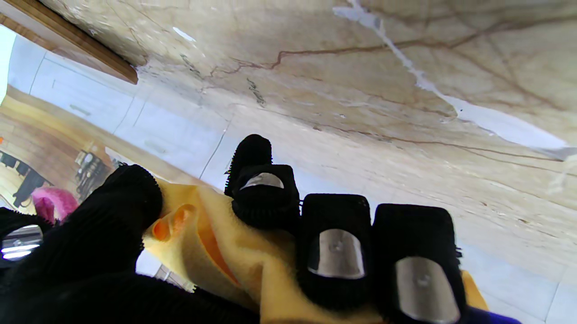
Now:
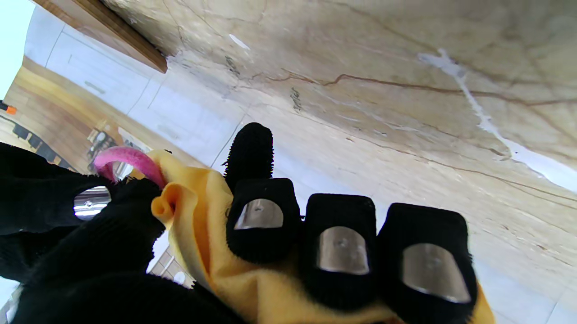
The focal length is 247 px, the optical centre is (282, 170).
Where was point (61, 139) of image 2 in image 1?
[49, 164]
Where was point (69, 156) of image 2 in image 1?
[58, 181]
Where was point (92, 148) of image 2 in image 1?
[80, 170]
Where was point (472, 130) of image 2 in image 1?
[413, 92]
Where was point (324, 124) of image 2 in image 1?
[290, 115]
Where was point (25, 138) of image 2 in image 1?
[13, 167]
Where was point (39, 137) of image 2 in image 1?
[27, 165]
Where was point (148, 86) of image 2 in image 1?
[132, 104]
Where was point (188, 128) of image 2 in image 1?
[174, 142]
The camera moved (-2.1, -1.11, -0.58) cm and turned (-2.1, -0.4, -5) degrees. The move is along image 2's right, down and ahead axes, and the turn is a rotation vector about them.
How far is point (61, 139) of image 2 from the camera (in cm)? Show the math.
In image 1: (49, 164)
Lens distortion: small
Without the rotation = (49, 164) rotated by (2.1, 0.4, 5) degrees = (53, 135)
Shift in x = 53 - 61 = -8 px, too small to triangulate
Depth by eye ≈ 74.6 cm
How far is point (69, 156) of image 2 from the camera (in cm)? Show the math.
In image 1: (58, 181)
Lens distortion: small
Without the rotation = (58, 181) rotated by (2.1, 0.4, 5) degrees = (61, 153)
Shift in x = 61 - 69 = -8 px, too small to triangulate
Depth by eye ≈ 72.4 cm
